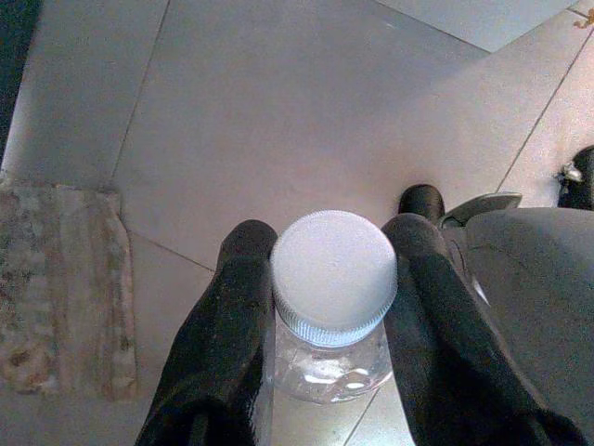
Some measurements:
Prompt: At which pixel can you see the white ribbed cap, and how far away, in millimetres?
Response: [334, 280], 80 millimetres

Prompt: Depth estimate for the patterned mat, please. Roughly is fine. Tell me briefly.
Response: That's 663 millimetres.

